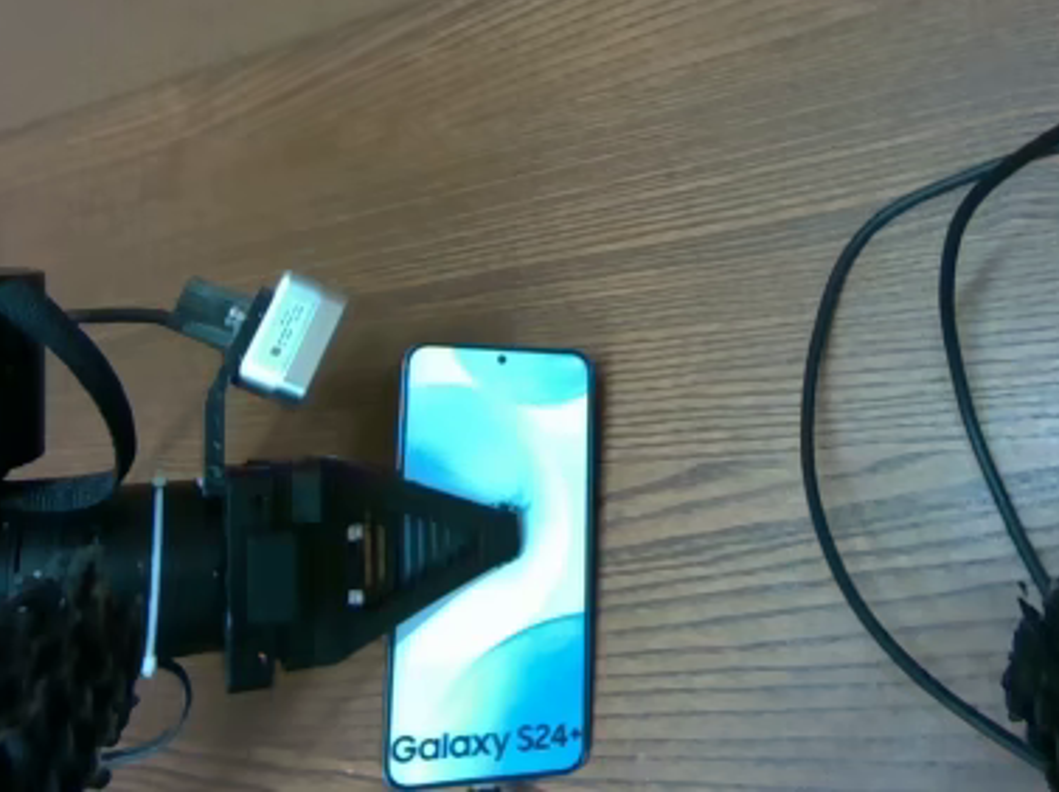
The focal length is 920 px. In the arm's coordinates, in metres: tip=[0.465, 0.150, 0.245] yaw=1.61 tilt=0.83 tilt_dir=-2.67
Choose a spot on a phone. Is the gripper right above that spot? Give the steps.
Phone: pixel (490, 655)
Spot straight below the gripper: (908, 588)
Gap right in the image ~ -0.150 m
Gap up in the image ~ -0.026 m
Image right, in the arm's axes = (cos(yaw), sin(yaw)) = (cos(1.61), sin(1.61)) = (-0.039, 0.999)
Image up, in the arm's axes = (-sin(yaw), cos(yaw)) = (-0.999, -0.039)
Move = gap right * image right + gap up * image up = -0.150 * (-0.039, 0.999) + (-0.026) * (-0.999, -0.039) = (0.032, -0.149) m
Target = tip + move = (0.465, 0.150) + (0.032, -0.149) = (0.497, 0.001) m
Length of the move = sqrt(0.032**2 + (-0.149)**2) = 0.152 m
Lined up (within 0.02 m)? 0.152 >= 0.02, so no
